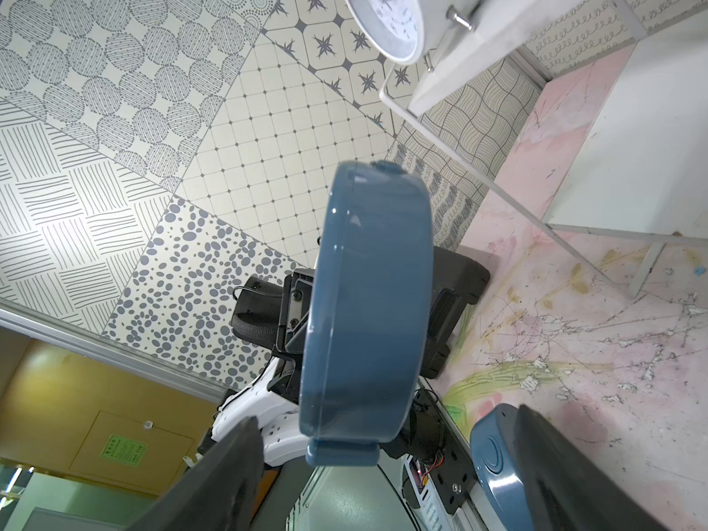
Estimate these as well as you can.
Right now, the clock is 209 mm from the gripper tips.
